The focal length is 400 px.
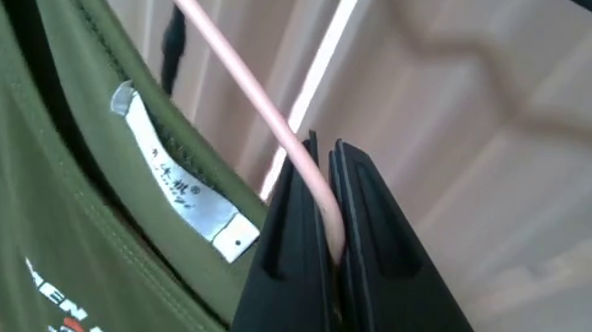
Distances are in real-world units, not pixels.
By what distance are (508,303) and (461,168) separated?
270 millimetres

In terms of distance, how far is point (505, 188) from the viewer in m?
0.584

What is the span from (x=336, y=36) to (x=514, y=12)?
0.239 metres

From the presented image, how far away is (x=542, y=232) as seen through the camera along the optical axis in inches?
23.09

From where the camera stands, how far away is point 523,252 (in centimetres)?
61.9

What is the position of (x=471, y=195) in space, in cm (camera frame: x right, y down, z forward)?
(27.5, 4.6, 61.9)

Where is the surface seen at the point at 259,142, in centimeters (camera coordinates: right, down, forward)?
(-7.7, -4.9, 84.8)

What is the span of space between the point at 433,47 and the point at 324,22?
0.166 meters

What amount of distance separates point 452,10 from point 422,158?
8.92 inches

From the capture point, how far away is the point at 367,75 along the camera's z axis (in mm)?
611

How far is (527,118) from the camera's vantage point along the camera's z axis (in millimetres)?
515

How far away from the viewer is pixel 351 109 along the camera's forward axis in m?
0.658

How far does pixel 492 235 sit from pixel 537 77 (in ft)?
0.881

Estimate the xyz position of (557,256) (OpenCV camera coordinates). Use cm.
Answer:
(39.4, 13.7, 59.0)

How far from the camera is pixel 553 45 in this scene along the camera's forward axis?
1.519 feet

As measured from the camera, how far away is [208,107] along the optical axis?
0.889 meters

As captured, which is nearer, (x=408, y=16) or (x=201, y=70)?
(x=408, y=16)

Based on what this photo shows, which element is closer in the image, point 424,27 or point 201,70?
point 424,27

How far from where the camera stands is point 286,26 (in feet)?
2.102

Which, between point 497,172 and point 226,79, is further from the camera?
point 226,79

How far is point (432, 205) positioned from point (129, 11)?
715 mm
